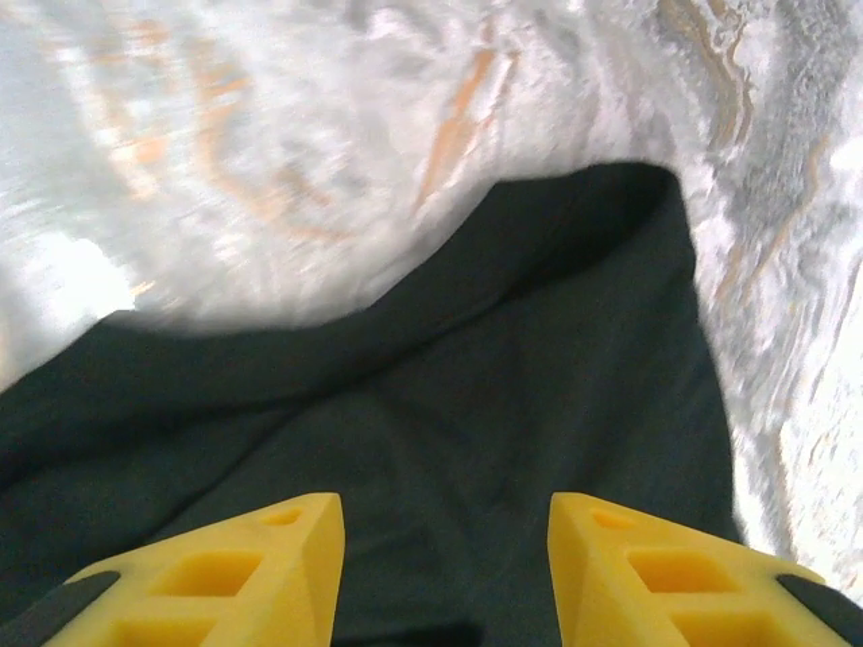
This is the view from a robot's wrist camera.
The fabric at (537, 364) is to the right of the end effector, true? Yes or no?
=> Yes
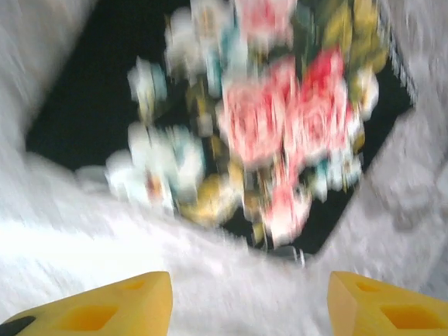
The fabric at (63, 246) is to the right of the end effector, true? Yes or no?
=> No
